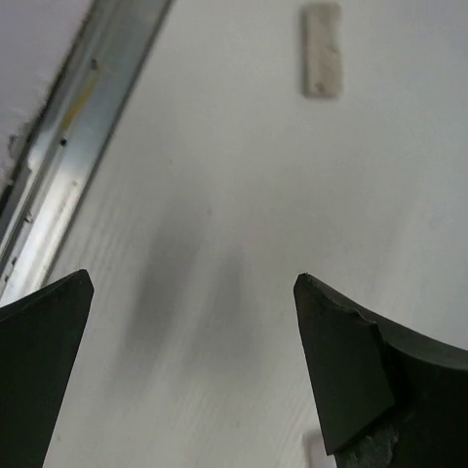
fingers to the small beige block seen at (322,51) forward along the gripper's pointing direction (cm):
16
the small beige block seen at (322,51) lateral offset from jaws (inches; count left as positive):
-3
